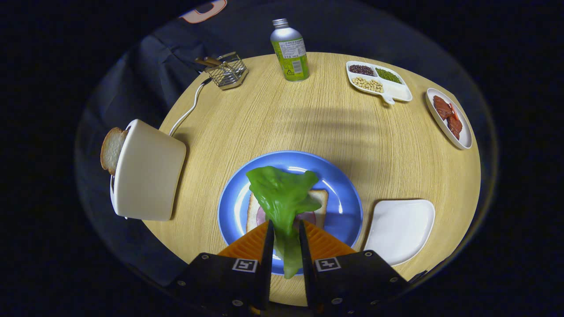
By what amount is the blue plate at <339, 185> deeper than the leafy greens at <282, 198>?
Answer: 3.6 centimeters
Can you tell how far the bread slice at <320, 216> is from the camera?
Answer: 17.7 centimeters
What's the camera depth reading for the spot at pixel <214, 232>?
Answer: 22.1 centimeters
